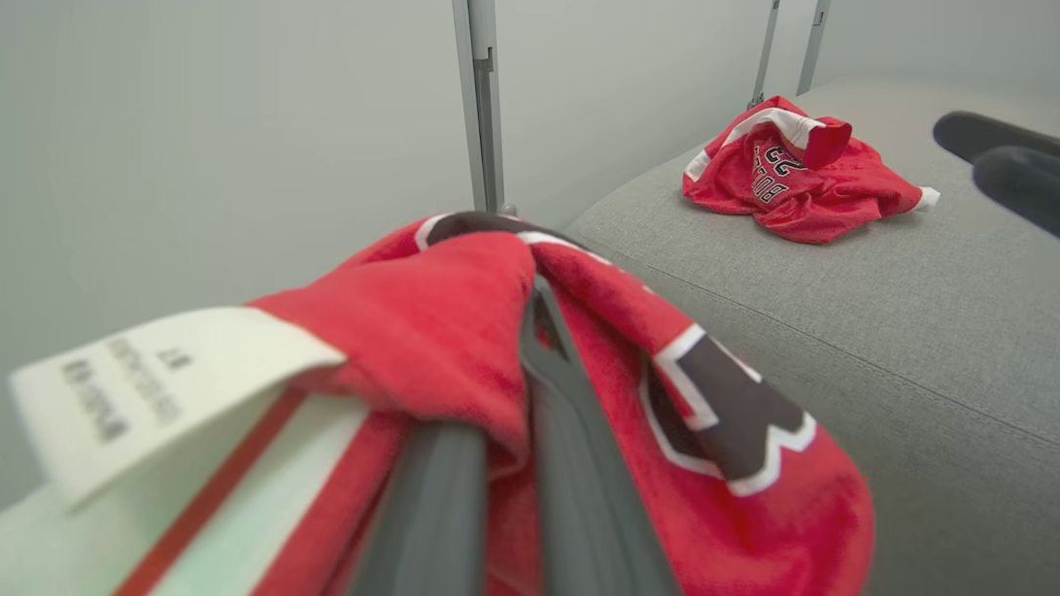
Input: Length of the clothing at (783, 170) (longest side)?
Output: Based on the photo, the length of the clothing at (783, 170) is estimated at 190 millimeters.
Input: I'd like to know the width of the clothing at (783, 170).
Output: A gripper closing on the clothing at (783, 170) needs an opening of about 116 millimeters.
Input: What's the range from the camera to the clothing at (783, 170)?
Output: The estimated depth of the clothing at (783, 170) from the camera is 460 millimeters.
